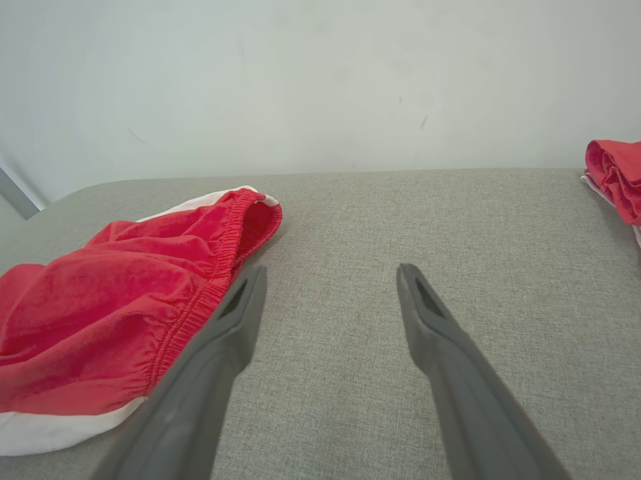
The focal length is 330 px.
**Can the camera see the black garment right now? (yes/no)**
no

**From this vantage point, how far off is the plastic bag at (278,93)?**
no plastic bag in this image

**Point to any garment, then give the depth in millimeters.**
(81,313), 221mm

